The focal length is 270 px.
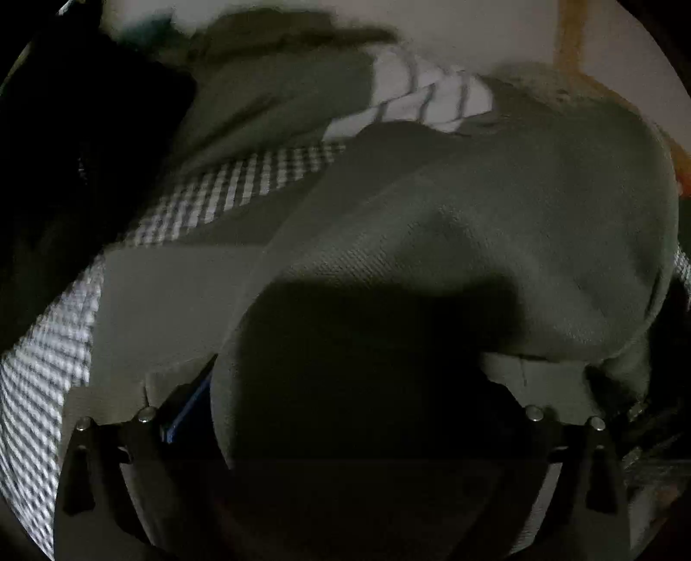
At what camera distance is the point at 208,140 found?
210 millimetres

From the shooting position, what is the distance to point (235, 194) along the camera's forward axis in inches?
8.21

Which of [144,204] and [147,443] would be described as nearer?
[147,443]

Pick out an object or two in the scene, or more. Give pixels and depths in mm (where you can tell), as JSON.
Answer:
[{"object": "large grey-green sweatshirt", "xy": [496, 225]}, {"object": "white striped garment", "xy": [423, 103], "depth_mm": 249}, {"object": "checked bedspread", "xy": [242, 190], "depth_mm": 211}]

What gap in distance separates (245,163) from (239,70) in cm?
10.8

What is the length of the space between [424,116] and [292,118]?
155mm

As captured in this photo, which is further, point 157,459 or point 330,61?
point 330,61

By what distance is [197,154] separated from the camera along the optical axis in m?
0.212

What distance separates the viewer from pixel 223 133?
21.1cm

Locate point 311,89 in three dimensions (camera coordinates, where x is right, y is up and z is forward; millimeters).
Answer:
(-31, 202, 213)

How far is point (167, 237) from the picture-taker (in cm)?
18.8

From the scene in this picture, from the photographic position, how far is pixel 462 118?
0.266 meters

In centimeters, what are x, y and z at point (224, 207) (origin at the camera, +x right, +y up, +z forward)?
(-10.0, 6.9, 20.2)

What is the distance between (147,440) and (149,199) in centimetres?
24.2

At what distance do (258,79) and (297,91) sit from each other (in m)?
0.044

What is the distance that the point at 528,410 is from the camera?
2.52 inches

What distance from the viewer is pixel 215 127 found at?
206mm

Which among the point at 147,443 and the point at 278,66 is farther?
the point at 278,66
